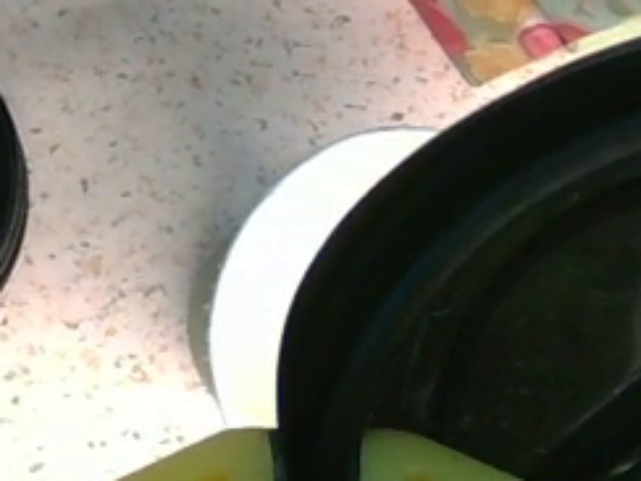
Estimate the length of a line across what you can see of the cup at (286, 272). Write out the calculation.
Physical size ~ 6.3 cm
Endpoints: (216, 400), (363, 133)
Apparent size = sqrt((363 - 216)**2 + (400 - 133)**2) = 305 px
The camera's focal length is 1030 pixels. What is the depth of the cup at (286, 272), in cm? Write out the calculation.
Depth = focal length * physical size / apparent size = 1030 * 6.3 / 305 = 21.3 cm
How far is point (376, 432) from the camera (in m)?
0.087
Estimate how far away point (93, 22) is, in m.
0.319
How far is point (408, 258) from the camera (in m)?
0.084
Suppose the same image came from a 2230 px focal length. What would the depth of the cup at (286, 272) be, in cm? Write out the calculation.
Depth = focal length * physical size / apparent size = 2230 * 6.3 / 305 = 46.1 cm
